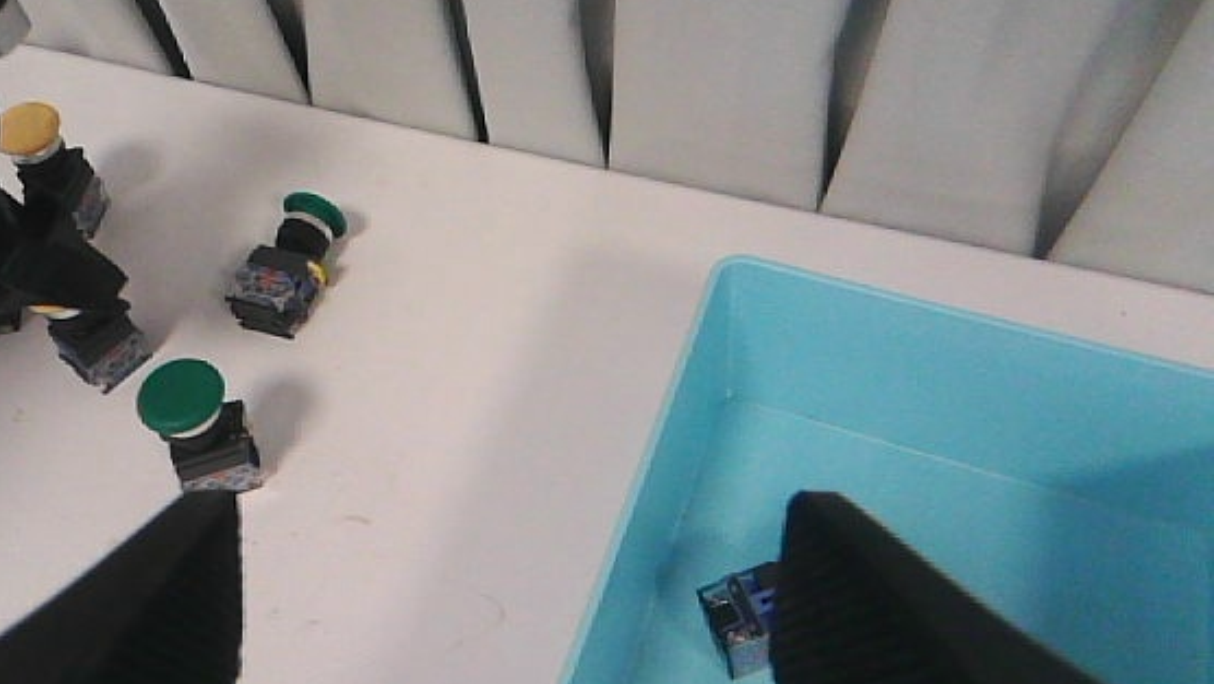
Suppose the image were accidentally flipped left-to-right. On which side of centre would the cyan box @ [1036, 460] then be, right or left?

left

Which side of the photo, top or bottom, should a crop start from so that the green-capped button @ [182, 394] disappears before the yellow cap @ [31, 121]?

bottom

